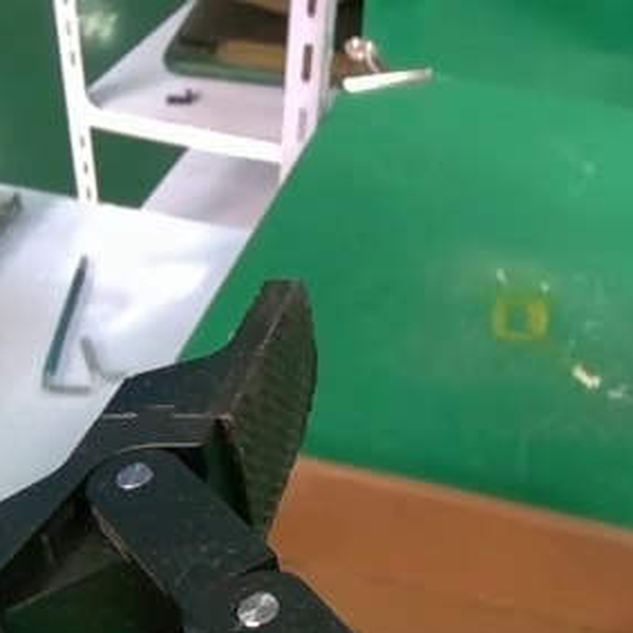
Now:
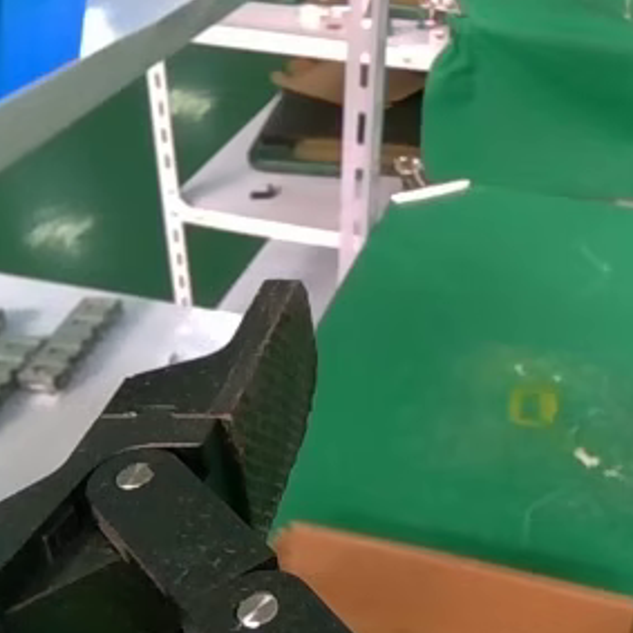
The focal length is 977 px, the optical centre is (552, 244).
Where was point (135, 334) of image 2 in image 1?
[36, 233]
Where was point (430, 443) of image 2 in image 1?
[402, 358]
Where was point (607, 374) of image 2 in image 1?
[601, 284]
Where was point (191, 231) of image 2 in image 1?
[99, 136]
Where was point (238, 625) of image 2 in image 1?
on the gripper
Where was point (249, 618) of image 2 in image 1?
on the gripper
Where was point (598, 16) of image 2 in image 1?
out of view
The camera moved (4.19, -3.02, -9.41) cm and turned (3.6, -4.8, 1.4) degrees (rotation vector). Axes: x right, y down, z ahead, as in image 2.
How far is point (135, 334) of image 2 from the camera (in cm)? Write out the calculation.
In image 1: (36, 233)
Lens distortion: small
With the camera's turn undone = (36, 233) rotated by (-3.6, 4.8, -1.4) degrees = (136, 305)
Disparity in y = 305 - 334 = -29 px
Pixels from centre = 305 - 244 = 61 px
Depth = (focal length * move down - pixels from centre * move ahead) / disparity = (977 * (-3.02) - 61 * (-9.41)) / (-29) = (-2950.54 - (-574.01)) / (-29) = -2376.53 / (-29) = 81.9 cm
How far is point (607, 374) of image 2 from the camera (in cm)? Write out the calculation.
In image 1: (601, 284)
Lens distortion: small
With the camera's turn undone = (601, 284) rotated by (-3.6, 4.8, -1.4) degrees = (686, 344)
Disparity in x = 686 - 607 = 79 px
Pixels from centre = 686 - 552 = 134 px
Depth = (focal length * move right - pixels from centre * move ahead) / disparity = (977 * 4.19 - 134 * (-9.41)) / 79 = (4093.63 - (-1260.94)) / 79 = 5354.57 / 79 = 67.8 cm
